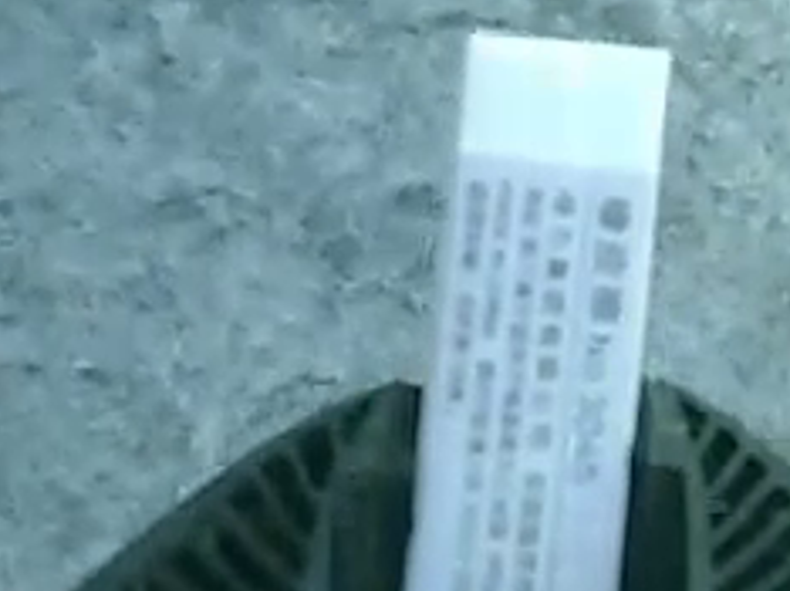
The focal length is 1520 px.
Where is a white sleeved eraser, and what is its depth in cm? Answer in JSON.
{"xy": [555, 312], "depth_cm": 11.9}
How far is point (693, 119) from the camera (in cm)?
19.5
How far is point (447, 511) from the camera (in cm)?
11.8
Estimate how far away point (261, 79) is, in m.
0.19
